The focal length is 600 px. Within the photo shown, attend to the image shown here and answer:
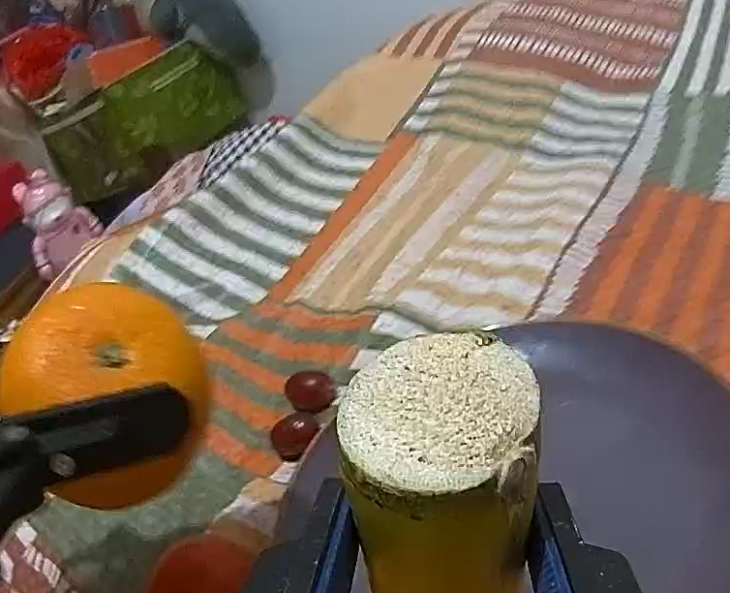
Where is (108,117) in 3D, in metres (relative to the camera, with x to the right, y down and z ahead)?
(-0.654, -0.459, 1.377)

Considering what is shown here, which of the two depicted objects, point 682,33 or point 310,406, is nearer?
point 310,406

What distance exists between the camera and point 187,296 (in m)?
0.418

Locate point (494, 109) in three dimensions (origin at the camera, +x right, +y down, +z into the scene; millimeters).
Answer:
(104, -156, 473)

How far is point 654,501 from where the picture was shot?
0.195 meters

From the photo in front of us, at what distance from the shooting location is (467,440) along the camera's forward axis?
0.283 ft

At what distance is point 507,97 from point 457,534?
0.453 m

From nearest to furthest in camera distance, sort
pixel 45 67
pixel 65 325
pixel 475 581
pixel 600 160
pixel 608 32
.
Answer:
pixel 475 581, pixel 65 325, pixel 600 160, pixel 608 32, pixel 45 67

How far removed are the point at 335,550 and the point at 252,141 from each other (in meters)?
0.943

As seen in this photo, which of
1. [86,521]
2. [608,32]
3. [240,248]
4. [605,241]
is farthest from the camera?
[608,32]

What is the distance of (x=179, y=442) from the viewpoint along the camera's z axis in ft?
0.477

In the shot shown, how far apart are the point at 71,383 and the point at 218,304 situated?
27.0 cm

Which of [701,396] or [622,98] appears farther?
[622,98]

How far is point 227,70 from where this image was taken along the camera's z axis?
1.623m

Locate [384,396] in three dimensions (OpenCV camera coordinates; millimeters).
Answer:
(3, 16, 97)

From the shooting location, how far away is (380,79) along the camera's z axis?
1.805ft

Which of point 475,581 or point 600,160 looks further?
point 600,160

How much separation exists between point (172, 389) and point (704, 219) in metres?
0.329

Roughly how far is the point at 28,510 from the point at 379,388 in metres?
0.080

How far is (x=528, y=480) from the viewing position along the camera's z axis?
0.286ft

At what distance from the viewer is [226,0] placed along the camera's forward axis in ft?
4.797

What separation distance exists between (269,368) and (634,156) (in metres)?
0.292

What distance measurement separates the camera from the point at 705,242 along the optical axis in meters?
0.308
